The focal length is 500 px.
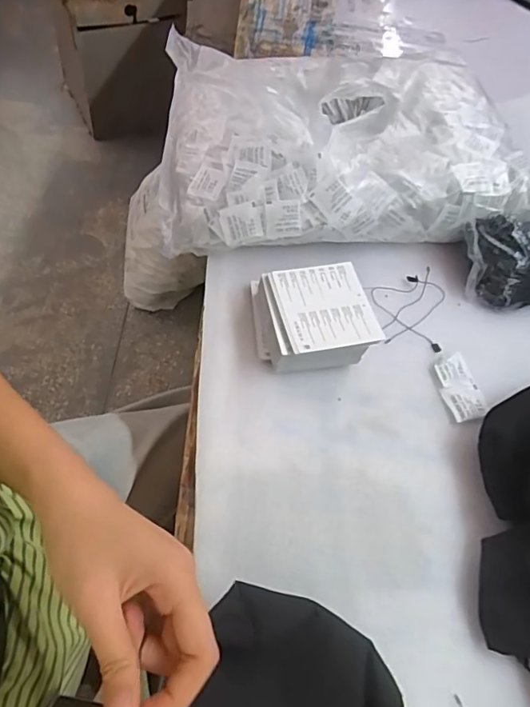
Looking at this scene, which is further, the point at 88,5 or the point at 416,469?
the point at 88,5

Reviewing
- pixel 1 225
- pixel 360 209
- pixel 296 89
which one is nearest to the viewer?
pixel 360 209

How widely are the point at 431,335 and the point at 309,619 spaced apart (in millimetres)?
333

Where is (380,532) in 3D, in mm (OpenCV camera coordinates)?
(99, 155, 454)

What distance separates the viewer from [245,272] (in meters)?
0.590

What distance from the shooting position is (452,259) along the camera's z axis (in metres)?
0.625

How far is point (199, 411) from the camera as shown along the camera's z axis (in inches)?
19.21

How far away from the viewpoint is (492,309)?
1.989 ft

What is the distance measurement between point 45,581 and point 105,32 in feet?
5.585

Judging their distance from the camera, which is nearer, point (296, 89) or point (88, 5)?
point (296, 89)

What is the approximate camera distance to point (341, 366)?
1.743ft

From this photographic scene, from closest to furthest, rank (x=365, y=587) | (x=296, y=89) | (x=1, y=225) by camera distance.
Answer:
(x=365, y=587) → (x=296, y=89) → (x=1, y=225)

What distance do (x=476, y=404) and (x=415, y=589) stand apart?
0.639ft

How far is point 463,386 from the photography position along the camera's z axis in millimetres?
544

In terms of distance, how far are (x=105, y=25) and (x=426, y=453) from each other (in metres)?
1.632

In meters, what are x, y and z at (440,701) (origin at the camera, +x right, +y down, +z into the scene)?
(0.130, 0.261, 0.401)

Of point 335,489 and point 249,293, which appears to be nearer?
point 335,489

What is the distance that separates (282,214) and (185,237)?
11.4 cm

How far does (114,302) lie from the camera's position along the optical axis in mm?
1463

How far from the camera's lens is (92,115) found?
1.843 meters

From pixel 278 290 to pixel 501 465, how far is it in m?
0.259

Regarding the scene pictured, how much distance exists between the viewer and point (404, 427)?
0.514 metres

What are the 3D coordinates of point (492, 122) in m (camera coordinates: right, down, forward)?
(0.288, -0.296, 0.651)
